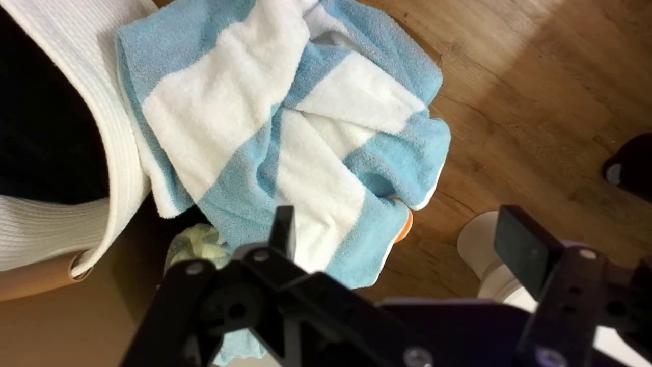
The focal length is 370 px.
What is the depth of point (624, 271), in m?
0.117
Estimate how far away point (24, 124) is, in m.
0.512
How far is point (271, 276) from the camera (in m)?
0.106
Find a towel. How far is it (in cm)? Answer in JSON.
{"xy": [279, 88], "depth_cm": 36.2}
